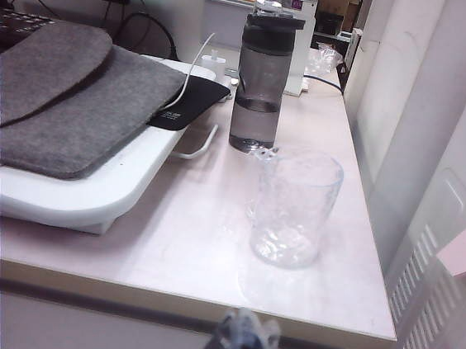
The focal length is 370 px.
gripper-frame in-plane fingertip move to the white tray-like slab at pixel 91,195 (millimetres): left by 146; down by 88
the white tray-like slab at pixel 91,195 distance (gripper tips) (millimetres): 268
